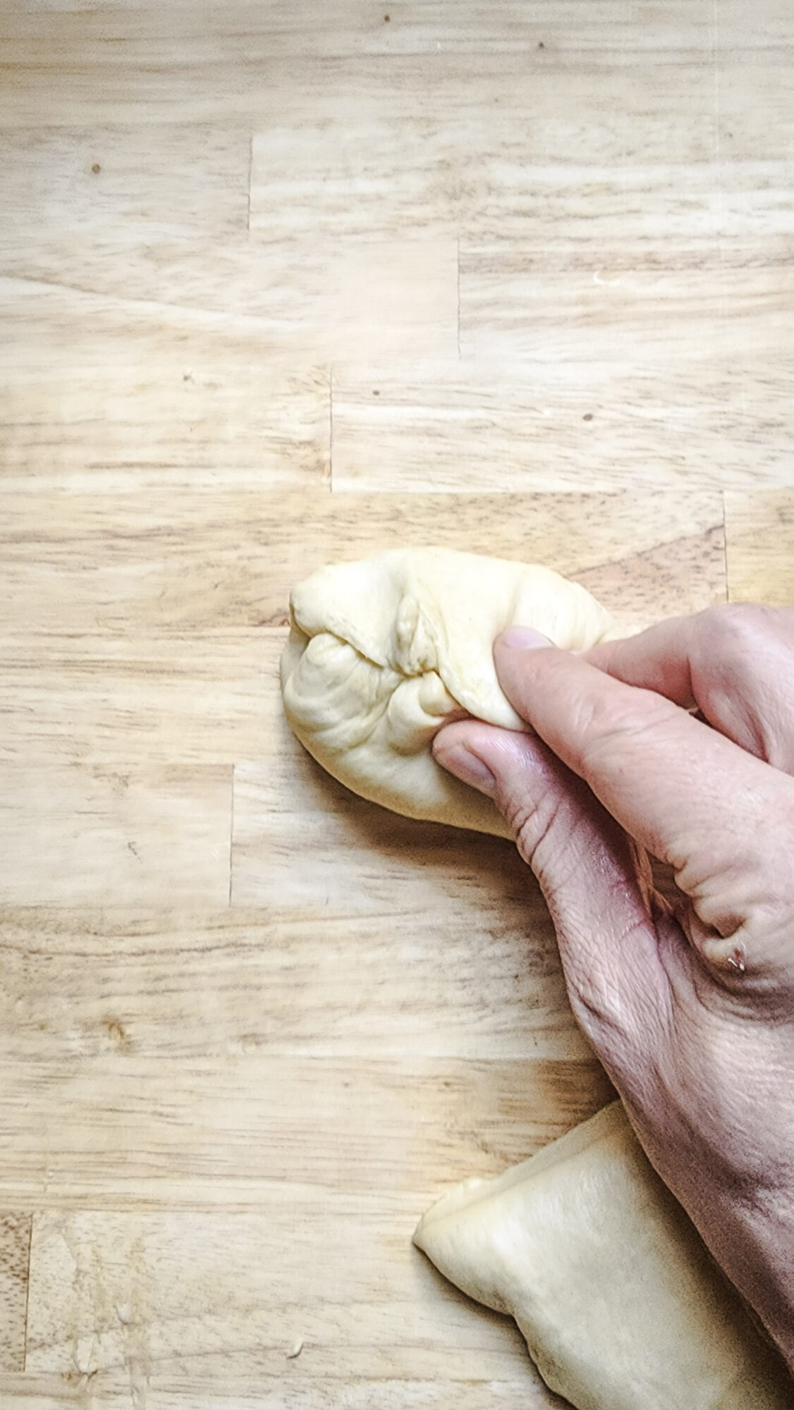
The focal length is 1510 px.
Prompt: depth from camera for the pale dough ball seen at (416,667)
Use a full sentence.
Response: In camera coordinates, the pale dough ball seen at (416,667) has a depth of 30.9 cm.

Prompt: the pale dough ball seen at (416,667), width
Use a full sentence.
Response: The physical width of the pale dough ball seen at (416,667) comes out to 6.8 cm.

